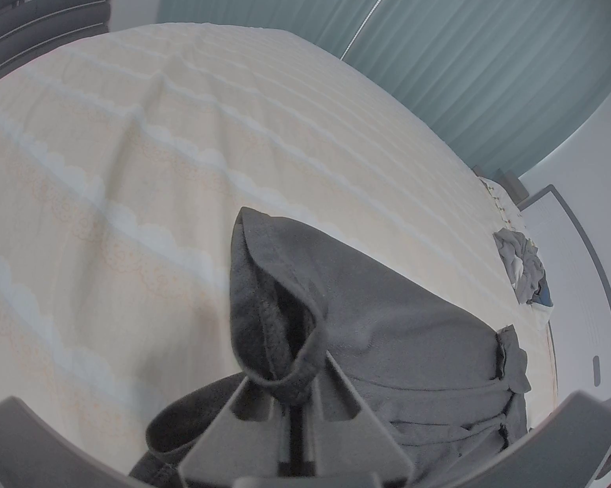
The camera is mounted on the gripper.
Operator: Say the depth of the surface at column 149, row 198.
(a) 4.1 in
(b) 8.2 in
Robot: a
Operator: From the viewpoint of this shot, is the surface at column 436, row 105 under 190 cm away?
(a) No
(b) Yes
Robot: b
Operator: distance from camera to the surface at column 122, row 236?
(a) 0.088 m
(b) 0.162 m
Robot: a
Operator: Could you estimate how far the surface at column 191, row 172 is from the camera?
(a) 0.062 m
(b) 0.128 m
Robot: b
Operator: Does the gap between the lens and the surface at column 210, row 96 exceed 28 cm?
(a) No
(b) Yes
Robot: a
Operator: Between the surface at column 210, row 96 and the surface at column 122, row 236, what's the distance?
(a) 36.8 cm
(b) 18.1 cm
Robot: b
